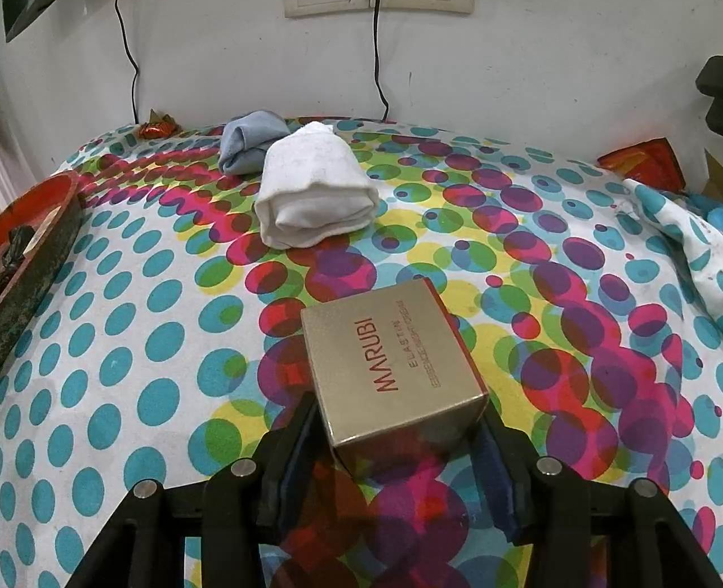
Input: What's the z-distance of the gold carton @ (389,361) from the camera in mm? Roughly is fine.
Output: 90
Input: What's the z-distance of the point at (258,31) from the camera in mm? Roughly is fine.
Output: 265
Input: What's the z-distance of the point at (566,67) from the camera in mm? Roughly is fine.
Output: 202
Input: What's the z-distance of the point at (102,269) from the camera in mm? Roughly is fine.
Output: 202
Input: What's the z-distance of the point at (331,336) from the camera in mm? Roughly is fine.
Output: 97
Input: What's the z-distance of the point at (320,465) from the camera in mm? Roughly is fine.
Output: 112
